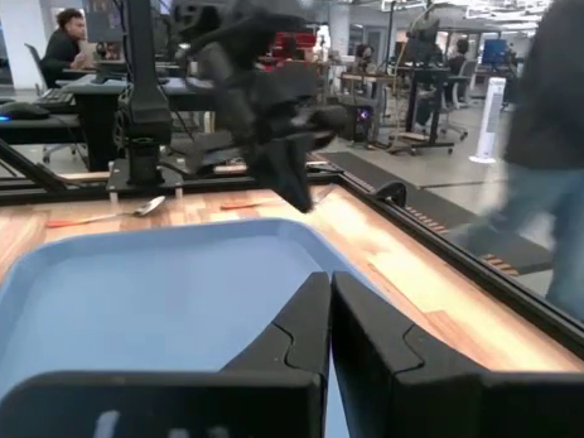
Question: Find the depth of pixel [269, 261].
A. 51 centimeters
B. 33 centimeters
C. 22 centimeters
D. 77 centimeters
Answer: A. 51 centimeters

Question: How far away does pixel [389, 80] sit from the point where this was shot?
A. 918 centimeters
B. 491 centimeters
C. 1716 centimeters
D. 3207 centimeters
Answer: B. 491 centimeters

Question: Which one is farther, camera-wise: pixel [273, 90] or pixel [401, 23]?
A. pixel [273, 90]
B. pixel [401, 23]
Answer: B. pixel [401, 23]

Question: Between pixel [484, 361] and pixel [25, 10], which is at greater depth?
A. pixel [484, 361]
B. pixel [25, 10]
Answer: B. pixel [25, 10]

Question: Range to pixel [430, 123]?
A. 254 centimeters
B. 491 centimeters
C. 950 centimeters
Answer: B. 491 centimeters

